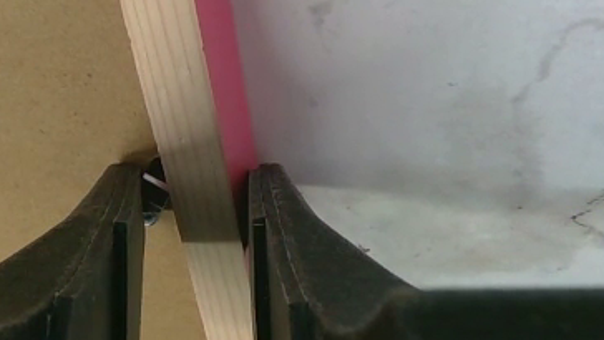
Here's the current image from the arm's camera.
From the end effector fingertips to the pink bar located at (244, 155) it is 1.2cm.
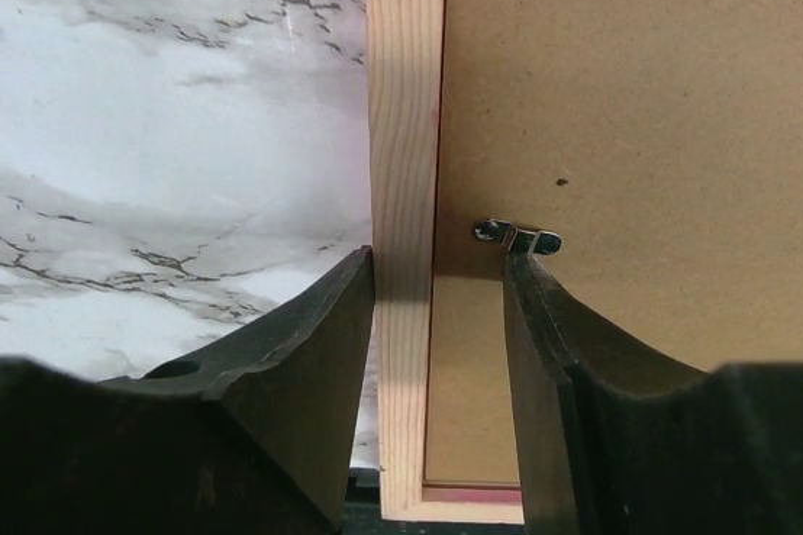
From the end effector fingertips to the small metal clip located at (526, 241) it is 2.4cm.
